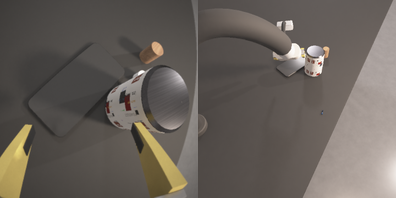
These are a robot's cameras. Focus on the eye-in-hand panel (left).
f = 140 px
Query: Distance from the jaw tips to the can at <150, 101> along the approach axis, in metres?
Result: 0.010 m
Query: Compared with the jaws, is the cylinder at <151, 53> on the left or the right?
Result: right
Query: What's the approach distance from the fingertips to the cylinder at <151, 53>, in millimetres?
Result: 137 mm
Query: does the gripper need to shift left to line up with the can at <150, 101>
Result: no
